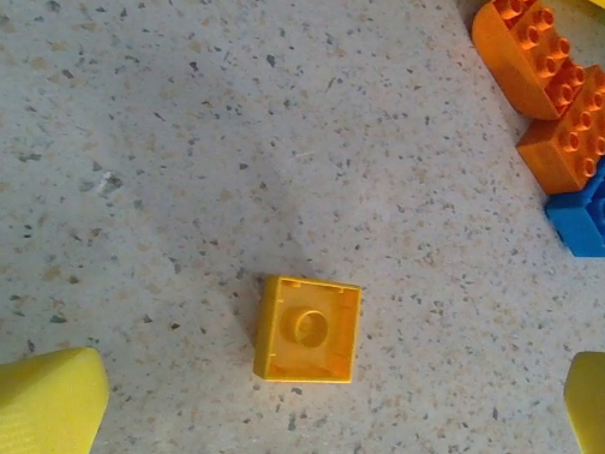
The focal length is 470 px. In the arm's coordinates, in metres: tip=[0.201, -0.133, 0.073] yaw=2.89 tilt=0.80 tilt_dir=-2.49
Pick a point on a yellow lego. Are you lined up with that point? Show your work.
Yellow lego: pixel (310, 317)
Where the gripper would land if lowered straight down: (225, 332)
Error right in the image: about 0.024 m
Error up in the image: about 0.004 m
Image right, in the arm's axes = (cos(yaw), sin(yaw)) = (cos(2.89), sin(2.89)) = (-0.969, 0.249)
Image up, in the arm's axes = (-sin(yaw), cos(yaw)) = (-0.249, -0.969)
Move = error right * image right + error up * image up = 0.024 * (-0.969, 0.249) + 0.004 * (-0.249, -0.969) = (-0.024, 0.002) m
Goal = tip + move = (0.201, -0.133) + (-0.024, 0.002) = (0.177, -0.131) m
Length of the move = sqrt((-0.024)^2 + 0.002^2) = 0.024 m
Lined up (within 0.02 m)? 0.024 >= 0.02, so no
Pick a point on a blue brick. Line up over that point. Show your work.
Blue brick: pixel (589, 217)
Where the gripper would land if lowered straight down: (225, 332)
Error right in the image: about 0.163 m
Error up in the image: about 0.043 m
Image right, in the arm's axes = (cos(yaw), sin(yaw)) = (cos(2.89), sin(2.89)) = (-0.969, 0.249)
Image up, in the arm's axes = (-sin(yaw), cos(yaw)) = (-0.249, -0.969)
Move = error right * image right + error up * image up = 0.163 * (-0.969, 0.249) + 0.043 * (-0.249, -0.969) = (-0.169, -0.001) m
Goal = tip + move = (0.201, -0.133) + (-0.169, -0.001) = (0.032, -0.134) m
Length of the move = sqrt((-0.169)^2 + (-0.001)^2) = 0.169 m
Lined up already (within 0.02 m)? 0.169 >= 0.02, so no
